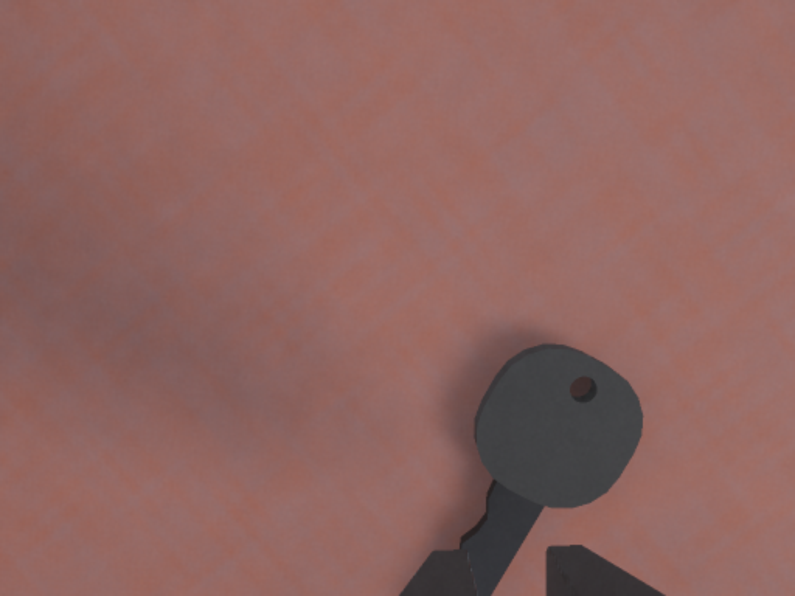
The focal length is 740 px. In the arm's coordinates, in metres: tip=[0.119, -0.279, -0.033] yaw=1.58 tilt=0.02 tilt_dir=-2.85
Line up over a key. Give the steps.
Key: at (545, 447)
Going straight down, the gripper lands at: (490, 523)
Error right in the picture ≈ 0.008 m
Error up in the picture ≈ 0.012 m
Picture right, in the arm's axes = (cos(yaw), sin(yaw)) = (cos(1.58), sin(1.58)) = (-0.009, 1.000)
Picture up, in the arm's axes = (-sin(yaw), cos(yaw)) = (-1.000, -0.009)
Move = error right * picture right + error up * picture up = 0.008 * (-0.009, 1.000) + 0.012 * (-1.000, -0.009) = (-0.012, 0.008) m
Goal = tip + move = (0.119, -0.279) + (-0.012, 0.008) = (0.107, -0.271) m
Length of the move = sqrt((-0.012)^2 + 0.008^2) = 0.014 m
Lined up before moving (within 0.02 m)? 0.014 < 0.02, so yes
